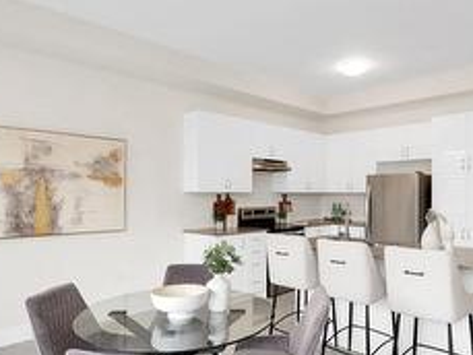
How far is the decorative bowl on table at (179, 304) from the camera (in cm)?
207.0
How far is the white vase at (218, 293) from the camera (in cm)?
226.6
